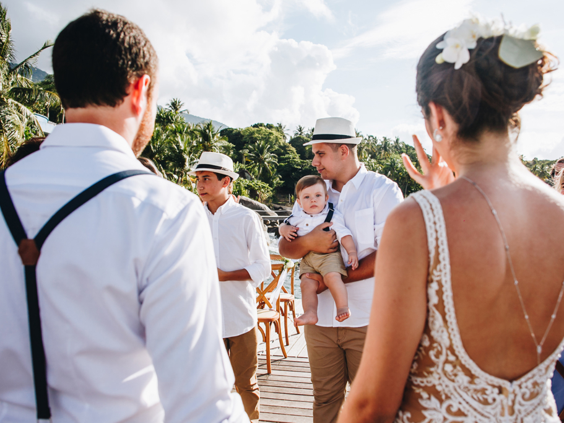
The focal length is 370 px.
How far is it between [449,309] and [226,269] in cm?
254

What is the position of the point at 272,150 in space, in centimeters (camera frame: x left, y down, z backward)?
(148, -982, -5924)

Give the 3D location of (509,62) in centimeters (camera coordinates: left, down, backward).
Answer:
(-63, -41, -100)

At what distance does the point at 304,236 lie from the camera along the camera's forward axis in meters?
2.84

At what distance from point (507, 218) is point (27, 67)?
1049 inches

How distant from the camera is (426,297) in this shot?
1.02 m

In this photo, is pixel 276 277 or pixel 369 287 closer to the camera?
pixel 369 287

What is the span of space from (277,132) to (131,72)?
222ft

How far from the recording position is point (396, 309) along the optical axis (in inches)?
39.5

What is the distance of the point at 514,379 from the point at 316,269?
1776 millimetres

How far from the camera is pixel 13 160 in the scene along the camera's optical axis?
2.54 meters

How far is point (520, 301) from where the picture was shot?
39.4 inches

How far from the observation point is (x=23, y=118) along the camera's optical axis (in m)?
17.8

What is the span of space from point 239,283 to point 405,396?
2.33 m

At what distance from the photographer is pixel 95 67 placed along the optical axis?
3.34ft

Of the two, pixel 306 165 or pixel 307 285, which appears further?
pixel 306 165

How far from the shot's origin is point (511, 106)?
1.04 metres

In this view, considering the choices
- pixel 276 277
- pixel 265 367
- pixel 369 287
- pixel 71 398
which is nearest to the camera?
pixel 71 398

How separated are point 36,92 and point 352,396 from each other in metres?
25.3

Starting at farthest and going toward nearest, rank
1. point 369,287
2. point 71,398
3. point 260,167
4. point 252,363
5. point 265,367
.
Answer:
point 260,167, point 265,367, point 252,363, point 369,287, point 71,398

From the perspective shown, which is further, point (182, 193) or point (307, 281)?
point (307, 281)

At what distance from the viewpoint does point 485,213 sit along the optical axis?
0.99m

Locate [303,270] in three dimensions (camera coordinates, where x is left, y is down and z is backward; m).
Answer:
(-0.17, 0.47, -2.89)
